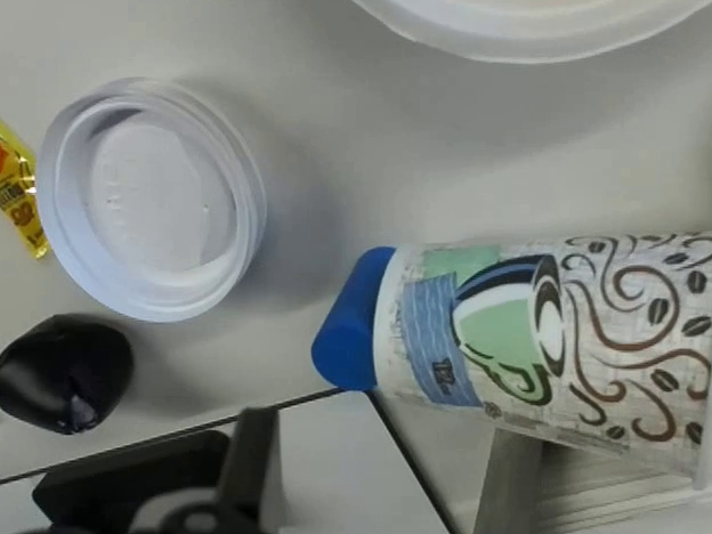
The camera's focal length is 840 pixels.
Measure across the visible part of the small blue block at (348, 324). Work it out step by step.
Physical span ~ 5.1 cm
Edges: (341, 388), (357, 260)
Apparent span = sqrt((357 - 341)**2 + (388 - 260)**2) = 129 px
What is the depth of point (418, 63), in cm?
30.1
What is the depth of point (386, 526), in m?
0.438
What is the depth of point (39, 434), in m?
0.473
